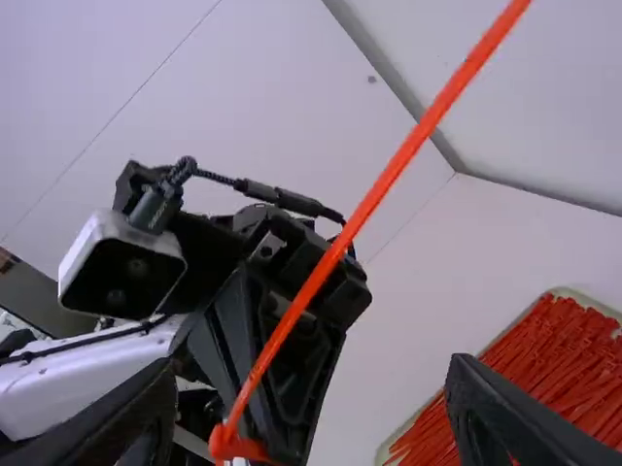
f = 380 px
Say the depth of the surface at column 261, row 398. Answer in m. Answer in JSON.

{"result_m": 0.138}

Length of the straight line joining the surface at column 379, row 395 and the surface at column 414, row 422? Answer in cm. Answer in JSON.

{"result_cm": 9.2}

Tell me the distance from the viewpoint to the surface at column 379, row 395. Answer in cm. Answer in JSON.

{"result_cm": 63.6}

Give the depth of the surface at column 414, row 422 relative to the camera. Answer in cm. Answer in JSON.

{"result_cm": 55.1}

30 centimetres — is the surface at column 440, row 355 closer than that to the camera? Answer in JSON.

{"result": false}

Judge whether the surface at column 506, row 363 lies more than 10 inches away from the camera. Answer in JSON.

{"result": true}

